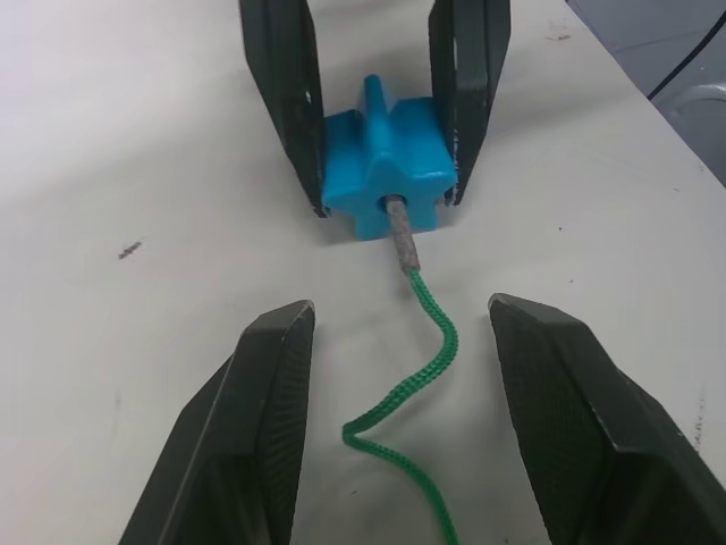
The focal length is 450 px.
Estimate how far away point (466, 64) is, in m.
0.098
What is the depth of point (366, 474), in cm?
9.1
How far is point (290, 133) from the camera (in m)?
0.103
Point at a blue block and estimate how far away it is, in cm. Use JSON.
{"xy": [387, 148], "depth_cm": 9.8}
